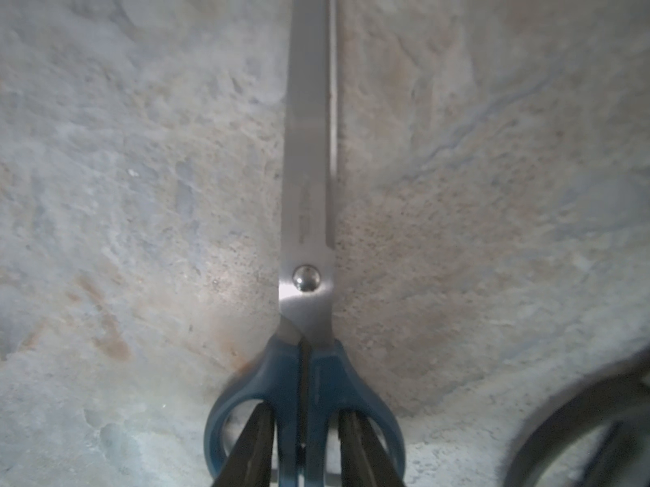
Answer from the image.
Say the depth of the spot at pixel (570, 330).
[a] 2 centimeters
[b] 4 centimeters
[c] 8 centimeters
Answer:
c
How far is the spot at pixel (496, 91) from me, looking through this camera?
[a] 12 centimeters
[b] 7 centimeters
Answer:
b
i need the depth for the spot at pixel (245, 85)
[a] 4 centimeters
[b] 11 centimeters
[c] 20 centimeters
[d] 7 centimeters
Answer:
d
